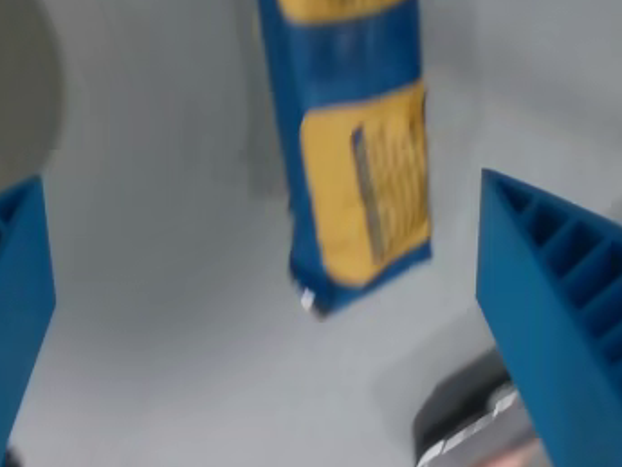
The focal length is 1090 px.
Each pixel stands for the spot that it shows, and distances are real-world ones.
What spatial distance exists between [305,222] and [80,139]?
0.218 ft

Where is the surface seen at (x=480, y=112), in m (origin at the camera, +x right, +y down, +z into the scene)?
(0.045, -0.032, 0.292)

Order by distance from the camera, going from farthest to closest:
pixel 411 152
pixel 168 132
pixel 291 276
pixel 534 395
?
pixel 291 276 > pixel 168 132 > pixel 411 152 > pixel 534 395

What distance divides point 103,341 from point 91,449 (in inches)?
1.56

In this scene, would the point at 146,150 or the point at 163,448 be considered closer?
the point at 146,150

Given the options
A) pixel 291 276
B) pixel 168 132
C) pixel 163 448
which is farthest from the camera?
pixel 163 448

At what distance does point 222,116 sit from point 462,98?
0.064 metres

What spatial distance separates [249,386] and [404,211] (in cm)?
8.5

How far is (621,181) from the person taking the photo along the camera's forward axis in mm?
303

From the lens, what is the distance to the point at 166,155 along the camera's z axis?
0.294 m

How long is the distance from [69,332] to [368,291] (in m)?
0.092

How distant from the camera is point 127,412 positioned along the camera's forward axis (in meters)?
0.332

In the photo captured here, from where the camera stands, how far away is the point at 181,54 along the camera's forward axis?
28.2cm

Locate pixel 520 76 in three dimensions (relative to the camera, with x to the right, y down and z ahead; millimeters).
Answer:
(55, -41, 288)

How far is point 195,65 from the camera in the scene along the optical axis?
0.928 ft

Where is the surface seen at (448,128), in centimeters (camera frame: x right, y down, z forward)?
(3.7, -2.8, 29.4)

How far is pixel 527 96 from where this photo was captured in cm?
29.0

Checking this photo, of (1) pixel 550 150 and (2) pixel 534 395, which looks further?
(1) pixel 550 150

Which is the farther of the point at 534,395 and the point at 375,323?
the point at 375,323

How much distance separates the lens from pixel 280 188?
0.984ft

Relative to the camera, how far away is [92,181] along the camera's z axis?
297 millimetres

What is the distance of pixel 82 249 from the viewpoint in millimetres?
306

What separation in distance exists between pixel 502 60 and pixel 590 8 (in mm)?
25
